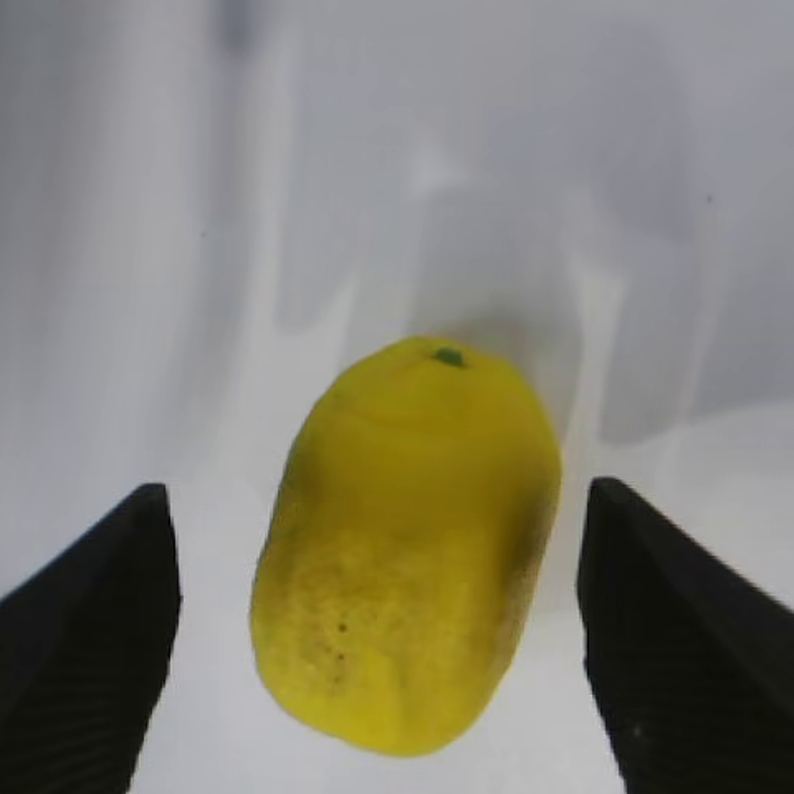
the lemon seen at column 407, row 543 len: 6 centimeters
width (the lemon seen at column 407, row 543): 4 centimeters
